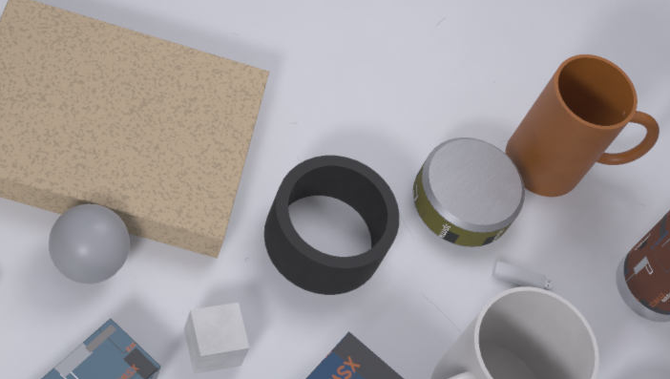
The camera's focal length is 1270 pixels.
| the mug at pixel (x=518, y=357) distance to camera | 38 inches. |
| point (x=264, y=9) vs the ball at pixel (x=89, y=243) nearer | The ball at pixel (x=89, y=243). |
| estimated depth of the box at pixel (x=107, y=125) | 37 inches. |
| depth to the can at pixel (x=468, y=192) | 39 inches. |
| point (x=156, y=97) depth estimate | 38 inches. |
